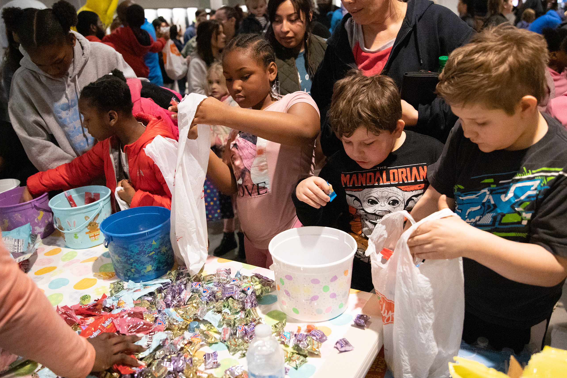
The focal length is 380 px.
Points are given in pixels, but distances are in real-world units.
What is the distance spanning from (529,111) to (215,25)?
3.38m

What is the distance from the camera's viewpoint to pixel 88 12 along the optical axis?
3.72 m

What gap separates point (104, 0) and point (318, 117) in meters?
3.90

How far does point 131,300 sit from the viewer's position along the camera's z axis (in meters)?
1.28

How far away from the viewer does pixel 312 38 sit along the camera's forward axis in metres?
2.53

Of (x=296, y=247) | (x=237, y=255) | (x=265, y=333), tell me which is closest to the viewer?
(x=265, y=333)

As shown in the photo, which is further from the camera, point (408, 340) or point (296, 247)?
point (296, 247)

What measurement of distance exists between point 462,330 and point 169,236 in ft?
3.28

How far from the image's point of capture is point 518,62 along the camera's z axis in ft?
2.98

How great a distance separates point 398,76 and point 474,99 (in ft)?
2.11

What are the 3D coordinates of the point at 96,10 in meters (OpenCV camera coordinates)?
(-2.11, -2.02, 4.20)

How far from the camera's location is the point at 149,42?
159 inches

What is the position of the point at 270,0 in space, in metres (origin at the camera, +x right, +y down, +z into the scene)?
(-0.08, -1.19, 2.38)

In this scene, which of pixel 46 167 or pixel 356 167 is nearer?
pixel 356 167

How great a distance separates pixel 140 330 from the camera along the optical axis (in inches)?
44.5

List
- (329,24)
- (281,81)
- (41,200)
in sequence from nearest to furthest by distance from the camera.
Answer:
(41,200) → (281,81) → (329,24)

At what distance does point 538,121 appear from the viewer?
990 mm

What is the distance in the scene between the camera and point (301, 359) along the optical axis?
1.00 m

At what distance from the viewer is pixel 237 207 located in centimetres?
171

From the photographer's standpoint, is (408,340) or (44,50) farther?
(44,50)

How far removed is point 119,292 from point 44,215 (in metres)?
0.72

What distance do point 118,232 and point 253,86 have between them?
79 cm

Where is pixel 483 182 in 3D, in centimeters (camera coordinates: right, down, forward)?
(54, -2, 106)
